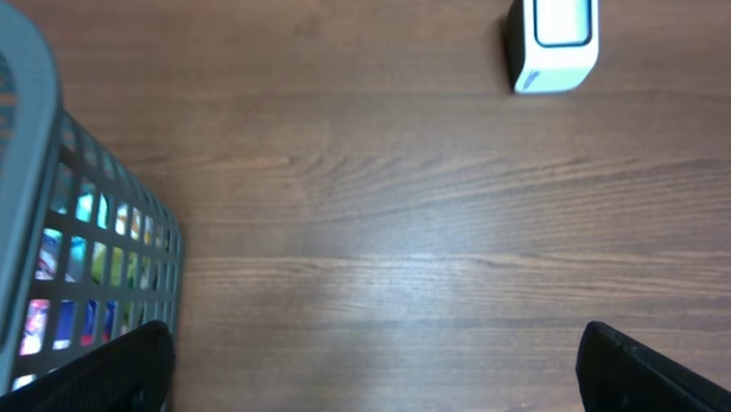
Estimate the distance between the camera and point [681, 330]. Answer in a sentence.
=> I'd say 432 mm.
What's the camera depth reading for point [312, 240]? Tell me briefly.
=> Close to 444 mm.
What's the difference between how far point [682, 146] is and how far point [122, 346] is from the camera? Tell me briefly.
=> Estimated 412 mm.
